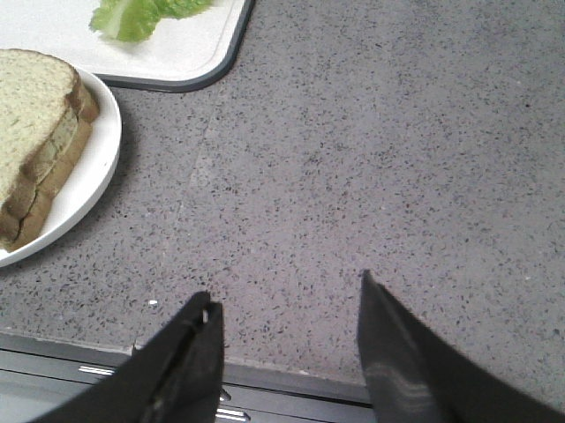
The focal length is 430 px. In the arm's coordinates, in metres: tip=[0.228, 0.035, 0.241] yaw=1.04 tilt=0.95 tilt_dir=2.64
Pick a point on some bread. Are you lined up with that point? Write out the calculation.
Bread: at (48, 107)
Where the gripper would land if lowered straight down: (305, 406)
Error right in the picture ≈ -0.161 m
Error up in the picture ≈ 0.178 m
Picture right, in the arm's axes = (cos(yaw), sin(yaw)) = (cos(1.04), sin(1.04)) = (0.506, 0.862)
Picture up, in the arm's axes = (-sin(yaw), cos(yaw)) = (-0.862, 0.506)
Move = error right × picture right + error up × picture up = -0.161 × (0.506, 0.862) + 0.178 × (-0.862, 0.506) = (-0.235, -0.049) m
Target = tip + move = (0.228, 0.035) + (-0.235, -0.049) = (-0.007, -0.014) m
Length of the move = √((-0.235)² + (-0.049)²) = 0.240 m
Lined up (within 0.02 m)? 0.240 ≥ 0.02, so no
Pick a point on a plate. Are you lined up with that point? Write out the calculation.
Plate: at (86, 182)
Where the gripper would land if lowered straight down: (305, 406)
Error right in the picture ≈ -0.141 m
Error up in the picture ≈ 0.139 m
Picture right, in the arm's axes = (cos(yaw), sin(yaw)) = (cos(1.04), sin(1.04)) = (0.506, 0.862)
Picture up, in the arm's axes = (-sin(yaw), cos(yaw)) = (-0.862, 0.506)
Move = error right × picture right + error up × picture up = -0.141 × (0.506, 0.862) + 0.139 × (-0.862, 0.506) = (-0.191, -0.051) m
Target = tip + move = (0.228, 0.035) + (-0.191, -0.051) = (0.037, -0.016) m
Length of the move = √((-0.191)² + (-0.051)²) = 0.198 m
Lined up (within 0.02 m)? 0.198 ≥ 0.02, so no
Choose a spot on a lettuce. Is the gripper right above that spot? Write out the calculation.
Lettuce: at (130, 21)
Where the gripper would land if lowered straight down: (305, 406)
Error right in the picture ≈ -0.129 m
Error up in the picture ≈ 0.287 m
Picture right, in the arm's axes = (cos(yaw), sin(yaw)) = (cos(1.04), sin(1.04)) = (0.506, 0.862)
Picture up, in the arm's axes = (-sin(yaw), cos(yaw)) = (-0.862, 0.506)
Move = error right × picture right + error up × picture up = -0.129 × (0.506, 0.862) + 0.287 × (-0.862, 0.506) = (-0.313, 0.034) m
Target = tip + move = (0.228, 0.035) + (-0.313, 0.034) = (-0.085, 0.069) m
Length of the move = √((-0.313)² + 0.034²) = 0.315 m
Lined up (within 0.02 m)? 0.315 ≥ 0.02, so no
